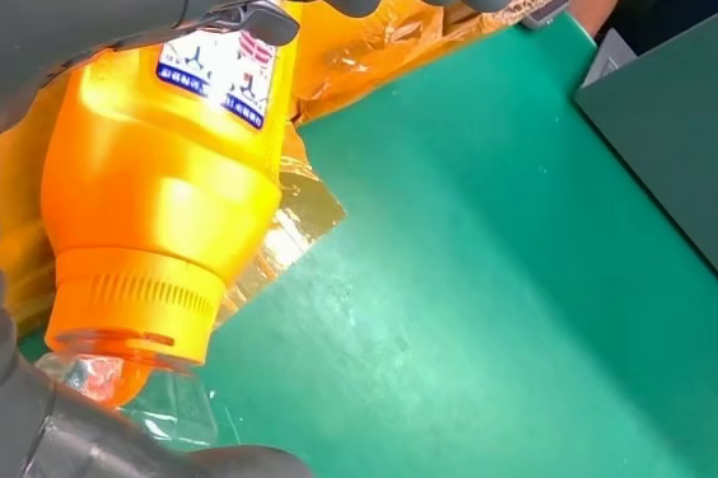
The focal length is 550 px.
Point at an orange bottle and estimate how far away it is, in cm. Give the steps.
Pixel: (162, 165)
Edges: (42, 204), (266, 229)
Span in pixels = √((266 − 42)² + (229 − 204)²) = 225 px
True span ≈ 6.3 cm
Distance = focal length × true span / span in pixels = 550 × 6.3 / 225 = 15.4 cm
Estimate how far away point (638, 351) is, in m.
0.348
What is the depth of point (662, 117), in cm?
39.8
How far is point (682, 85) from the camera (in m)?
0.377
